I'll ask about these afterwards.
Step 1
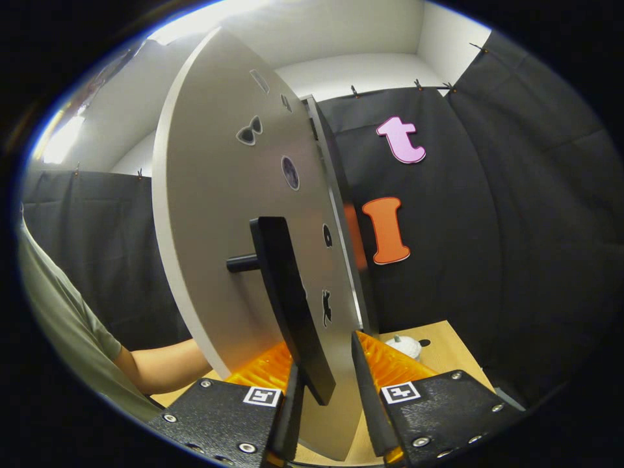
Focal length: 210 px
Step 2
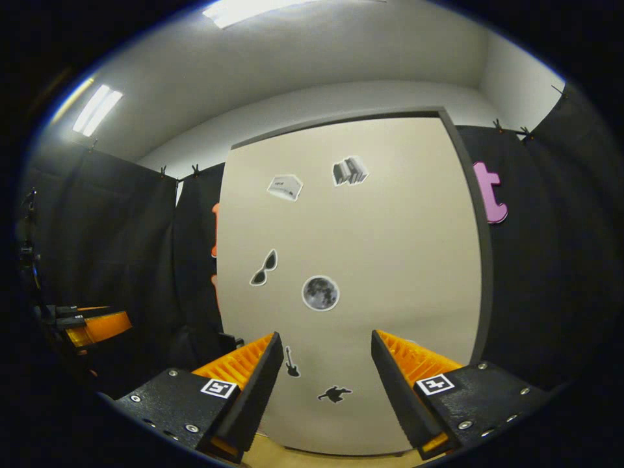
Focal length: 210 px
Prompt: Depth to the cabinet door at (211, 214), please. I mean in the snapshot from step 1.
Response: About 94 millimetres.

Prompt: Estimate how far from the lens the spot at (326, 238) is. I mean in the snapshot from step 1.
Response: About 265 millimetres.

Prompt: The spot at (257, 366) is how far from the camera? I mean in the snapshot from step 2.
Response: About 93 millimetres.

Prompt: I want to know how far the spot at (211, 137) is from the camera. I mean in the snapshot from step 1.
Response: About 100 millimetres.

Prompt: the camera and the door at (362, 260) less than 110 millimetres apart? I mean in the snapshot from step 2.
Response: No.

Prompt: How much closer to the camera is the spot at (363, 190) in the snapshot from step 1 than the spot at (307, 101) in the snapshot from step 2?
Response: 716 millimetres.

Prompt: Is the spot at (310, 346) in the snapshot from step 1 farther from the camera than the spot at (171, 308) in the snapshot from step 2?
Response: No.

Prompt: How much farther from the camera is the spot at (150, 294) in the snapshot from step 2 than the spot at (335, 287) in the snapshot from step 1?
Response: 519 millimetres.

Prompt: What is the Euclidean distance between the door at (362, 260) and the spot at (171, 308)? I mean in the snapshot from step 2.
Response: About 996 millimetres.

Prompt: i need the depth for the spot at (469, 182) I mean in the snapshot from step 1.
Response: About 591 millimetres.

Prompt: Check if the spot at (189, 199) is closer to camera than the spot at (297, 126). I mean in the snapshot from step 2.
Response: No.

